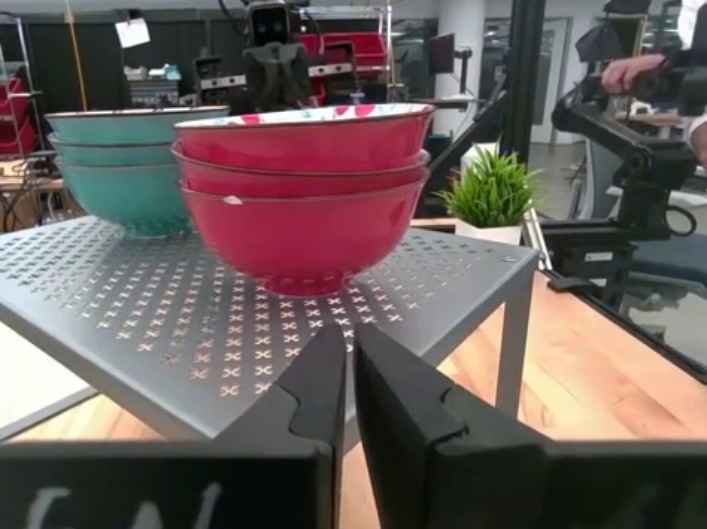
- Could you work out how far sideways the hand has to go to line up with the teal mini bowl seen at x=79, y=154 (mm)? Roughly is fine.
= 143 left
- Which direction, left or right, aligns the end effector with the top red bowl seen at x=367, y=136?
= right
- What's the remaining forward stroke to the top red bowl seen at x=367, y=136 (mm)? Roughly is fine. Digits only.
= 80
- Give the depth of the teal mini bowl seen at x=79, y=154 relative to the camera. I need it in mm. Roughly is fine. Digits only.
= 281
- How much up-down offset separates the top red bowl seen at x=367, y=136 from the TCP's approach line in the tool frame (mm)? Roughly is fine.
= 40 up
